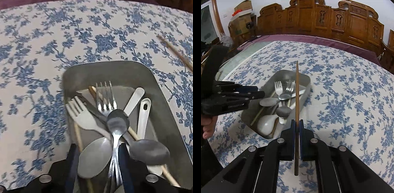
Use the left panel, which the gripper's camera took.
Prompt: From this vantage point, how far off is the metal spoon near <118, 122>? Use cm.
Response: 20.6 cm or so.

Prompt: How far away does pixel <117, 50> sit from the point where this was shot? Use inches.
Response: 12.7 in from the camera.

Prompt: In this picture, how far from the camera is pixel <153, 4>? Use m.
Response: Close to 0.835 m.

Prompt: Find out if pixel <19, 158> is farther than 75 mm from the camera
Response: Yes

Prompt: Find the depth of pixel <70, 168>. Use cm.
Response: I'd estimate 8.9 cm.

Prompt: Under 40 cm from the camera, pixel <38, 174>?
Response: Yes

